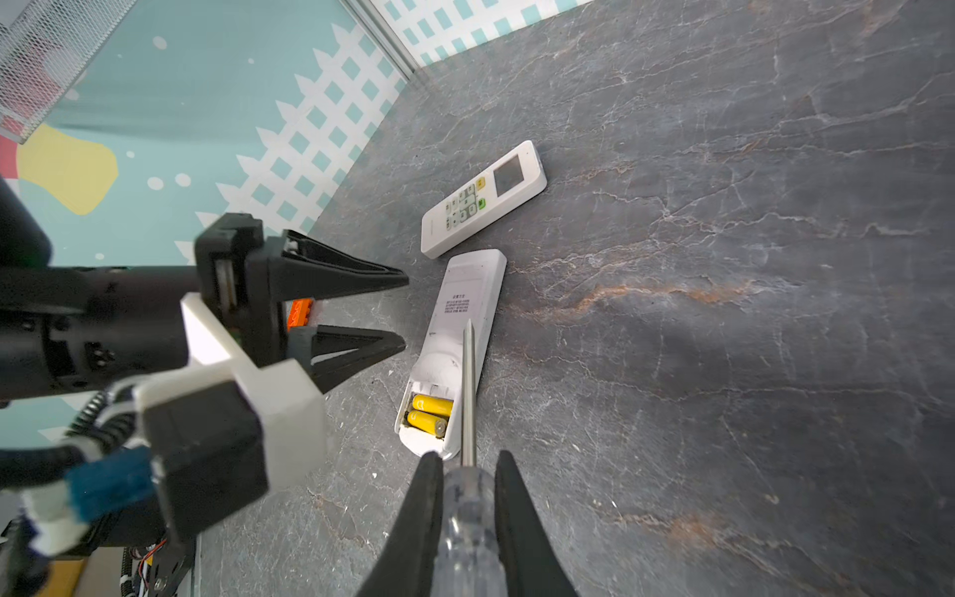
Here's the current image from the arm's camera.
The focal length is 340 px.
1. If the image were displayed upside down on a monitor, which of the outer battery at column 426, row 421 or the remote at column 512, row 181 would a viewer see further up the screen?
the outer battery
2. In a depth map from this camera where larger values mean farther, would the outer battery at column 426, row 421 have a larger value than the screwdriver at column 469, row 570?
yes
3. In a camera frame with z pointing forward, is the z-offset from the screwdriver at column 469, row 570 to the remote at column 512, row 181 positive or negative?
positive
